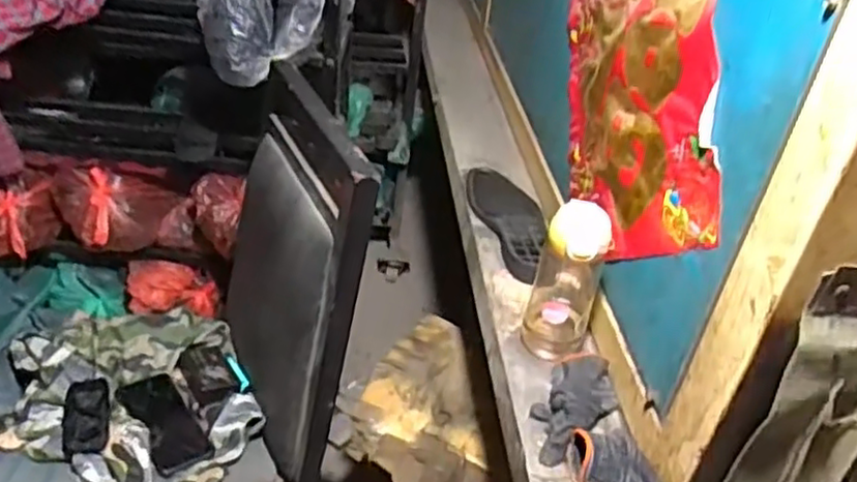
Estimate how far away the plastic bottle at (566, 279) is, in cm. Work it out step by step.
Endpoints: (589, 201), (545, 359)
Physical size: about 18.6 cm
Size in pixels = sqrt((589 - 545)^2 + (359 - 201)^2) = 164 px
Focal length: about 710 px
Depth = focal length * physical size / size in pixels = 710 * 18.6 / 164 = 80.5 cm
